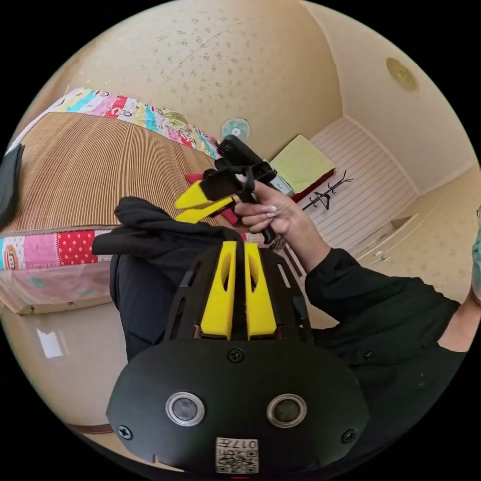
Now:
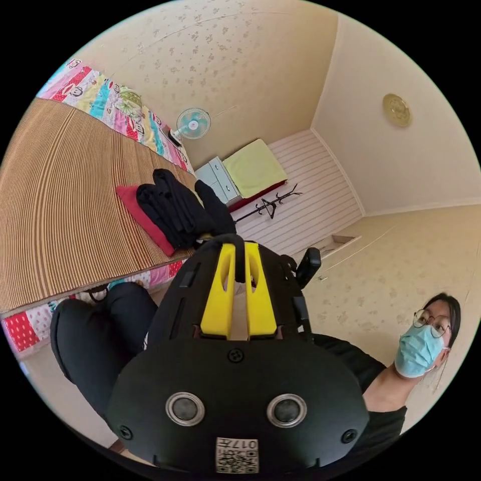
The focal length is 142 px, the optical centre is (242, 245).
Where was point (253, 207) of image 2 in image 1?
[307, 201]
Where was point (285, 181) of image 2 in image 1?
[334, 170]
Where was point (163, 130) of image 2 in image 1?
[210, 140]
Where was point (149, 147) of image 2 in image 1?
[204, 152]
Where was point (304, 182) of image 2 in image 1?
[352, 169]
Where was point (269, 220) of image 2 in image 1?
[325, 212]
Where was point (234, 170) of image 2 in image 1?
[282, 168]
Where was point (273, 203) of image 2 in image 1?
[326, 194]
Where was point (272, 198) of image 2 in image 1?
[324, 189]
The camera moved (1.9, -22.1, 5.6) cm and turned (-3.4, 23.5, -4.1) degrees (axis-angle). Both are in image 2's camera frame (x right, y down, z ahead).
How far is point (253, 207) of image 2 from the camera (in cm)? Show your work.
Same point in image 1: (307, 201)
Lens distortion: too large to triangulate
Depth ≈ 287.1 cm
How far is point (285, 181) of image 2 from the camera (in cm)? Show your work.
Same point in image 1: (334, 170)
Lens distortion: too large to triangulate
Depth ≈ 265.7 cm
